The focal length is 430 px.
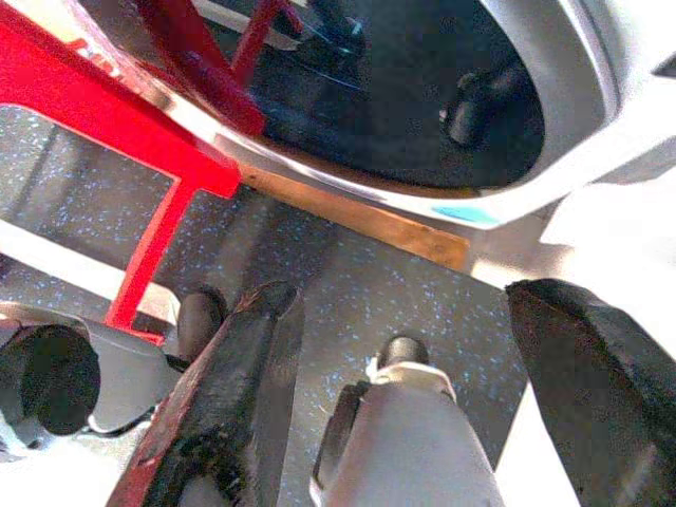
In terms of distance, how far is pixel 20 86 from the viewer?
30.7 centimetres

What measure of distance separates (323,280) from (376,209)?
149mm

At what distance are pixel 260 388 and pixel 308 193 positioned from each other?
2.087ft

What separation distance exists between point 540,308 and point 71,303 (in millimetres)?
712

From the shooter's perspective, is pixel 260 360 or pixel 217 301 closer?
pixel 260 360

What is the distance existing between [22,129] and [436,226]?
0.67 metres

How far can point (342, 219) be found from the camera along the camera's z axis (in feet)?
2.22

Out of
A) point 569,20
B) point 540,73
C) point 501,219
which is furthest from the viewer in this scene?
point 501,219

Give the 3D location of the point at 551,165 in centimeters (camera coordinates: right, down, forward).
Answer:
(14.8, -5.9, 29.8)

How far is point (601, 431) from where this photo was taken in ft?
0.22

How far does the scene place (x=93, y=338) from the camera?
316 mm

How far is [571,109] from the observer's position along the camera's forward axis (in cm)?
22.0

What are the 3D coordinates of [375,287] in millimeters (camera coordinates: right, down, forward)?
(50, 57, 620)

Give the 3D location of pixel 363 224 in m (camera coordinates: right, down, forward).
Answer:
(0.037, -0.039, 0.677)

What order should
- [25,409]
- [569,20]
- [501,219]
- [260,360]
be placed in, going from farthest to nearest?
[501,219] > [25,409] > [569,20] > [260,360]

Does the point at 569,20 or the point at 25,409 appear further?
the point at 25,409

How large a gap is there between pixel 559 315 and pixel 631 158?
266mm

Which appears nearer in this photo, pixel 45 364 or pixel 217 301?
pixel 45 364

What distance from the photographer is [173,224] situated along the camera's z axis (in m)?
0.54

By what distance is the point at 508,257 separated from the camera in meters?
0.68

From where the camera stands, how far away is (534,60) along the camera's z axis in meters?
0.19

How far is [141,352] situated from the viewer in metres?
0.36

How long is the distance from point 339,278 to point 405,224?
144mm
